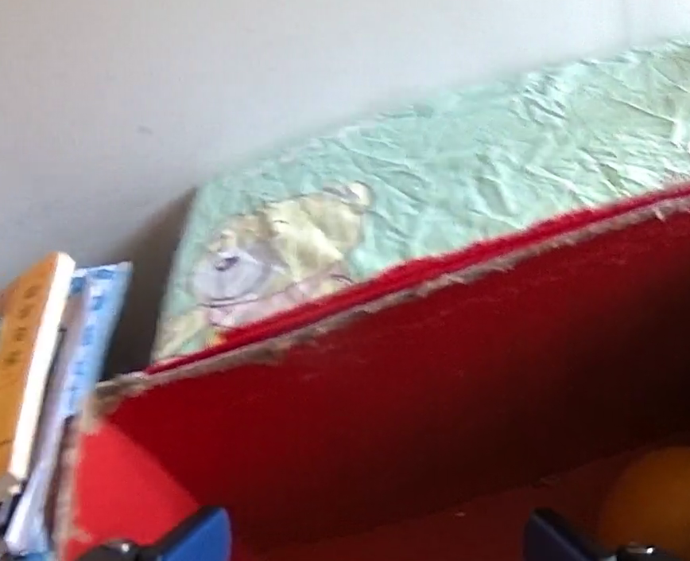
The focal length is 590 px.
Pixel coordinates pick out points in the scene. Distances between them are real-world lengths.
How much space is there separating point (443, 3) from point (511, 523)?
1.503 feet

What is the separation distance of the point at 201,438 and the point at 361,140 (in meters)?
0.395

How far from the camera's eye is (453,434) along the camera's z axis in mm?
209

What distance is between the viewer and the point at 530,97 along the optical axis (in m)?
0.504

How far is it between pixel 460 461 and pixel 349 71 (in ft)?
1.386

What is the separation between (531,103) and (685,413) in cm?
35.3

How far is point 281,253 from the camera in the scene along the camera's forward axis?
1.431ft

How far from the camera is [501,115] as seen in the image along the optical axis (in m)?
0.494

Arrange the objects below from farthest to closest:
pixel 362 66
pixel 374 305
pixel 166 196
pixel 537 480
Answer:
pixel 166 196, pixel 362 66, pixel 537 480, pixel 374 305

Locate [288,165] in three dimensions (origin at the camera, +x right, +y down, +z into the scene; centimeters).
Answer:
(-5.2, -10.8, 54.5)

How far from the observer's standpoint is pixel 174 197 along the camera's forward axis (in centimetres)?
60.3

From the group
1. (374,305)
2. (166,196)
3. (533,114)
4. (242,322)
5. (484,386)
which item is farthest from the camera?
(166,196)

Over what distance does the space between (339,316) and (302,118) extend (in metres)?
0.435

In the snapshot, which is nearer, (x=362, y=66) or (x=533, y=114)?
(x=533, y=114)

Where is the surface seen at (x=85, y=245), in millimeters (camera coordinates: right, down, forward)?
(-290, -47, 621)

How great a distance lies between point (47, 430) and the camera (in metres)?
0.376

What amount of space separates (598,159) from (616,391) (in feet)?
0.837

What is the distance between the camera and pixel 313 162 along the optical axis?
0.533 metres

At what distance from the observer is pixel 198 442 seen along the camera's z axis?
0.194 metres

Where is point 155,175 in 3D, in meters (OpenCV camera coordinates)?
(-0.195, -0.112, 0.586)

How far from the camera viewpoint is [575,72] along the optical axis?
1.703 feet

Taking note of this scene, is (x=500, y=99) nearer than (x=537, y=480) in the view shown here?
No

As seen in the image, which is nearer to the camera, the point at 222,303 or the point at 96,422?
the point at 96,422
